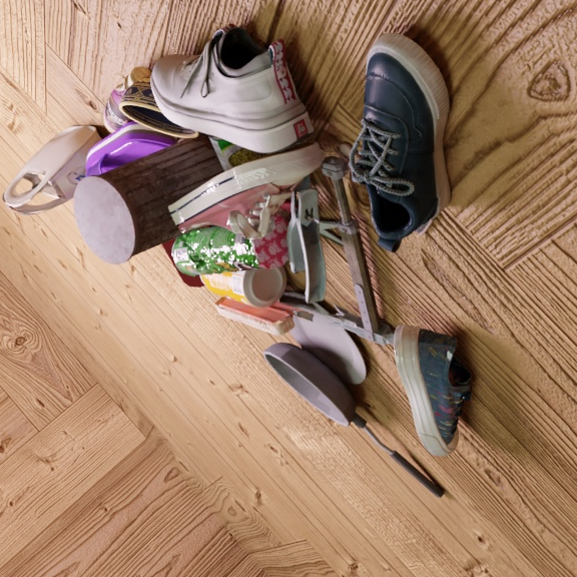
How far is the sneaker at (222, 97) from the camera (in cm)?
106.6
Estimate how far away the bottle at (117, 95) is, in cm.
133.1
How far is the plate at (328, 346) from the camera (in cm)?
140.2
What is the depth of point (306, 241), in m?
1.161
